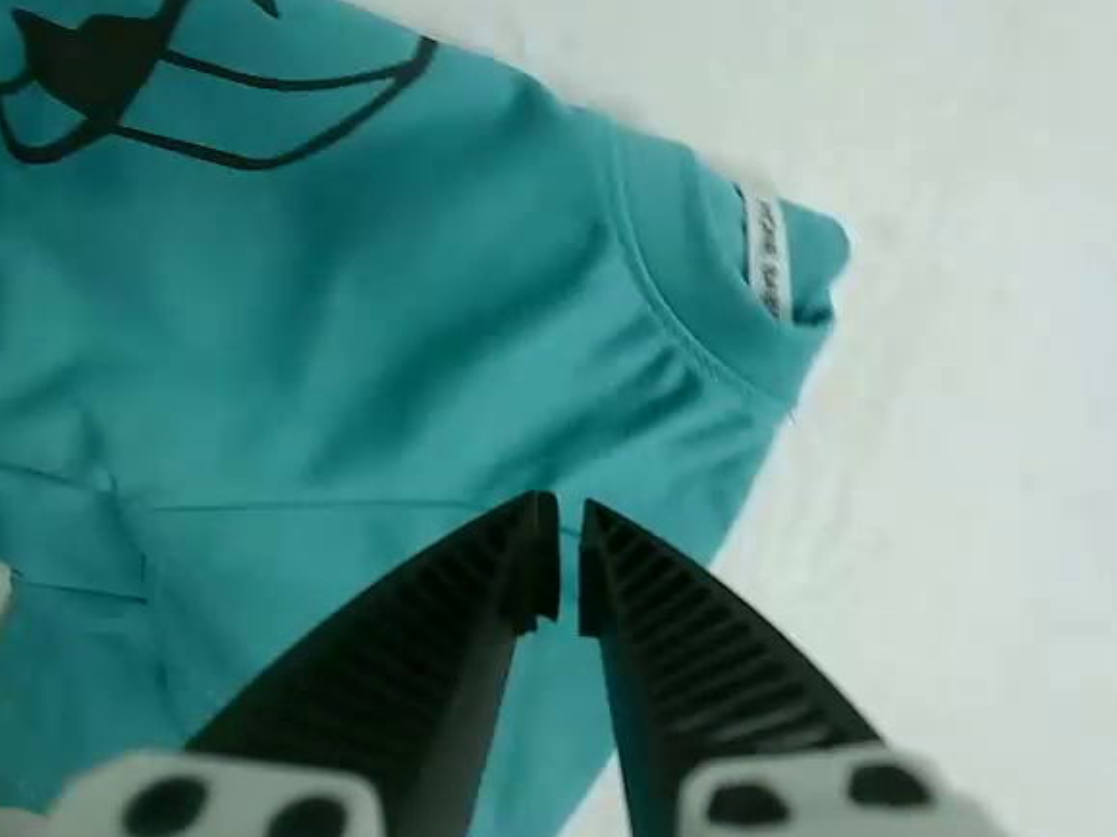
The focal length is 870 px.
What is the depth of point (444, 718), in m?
0.088
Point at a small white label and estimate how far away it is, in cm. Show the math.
Position in the image: (764, 215)
Opposite edges: (764, 196), (772, 315)
Size in the image = √((772 - 764)² + (315 - 196)²) = 119 px
Actual size ≈ 3.3 cm
Distance from the camera = focal length × actual size / size in the image = 870 × 3.3 / 119 = 24.1 cm
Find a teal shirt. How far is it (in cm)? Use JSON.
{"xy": [323, 290], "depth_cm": 21.7}
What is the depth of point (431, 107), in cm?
22.0
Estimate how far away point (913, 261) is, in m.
0.248
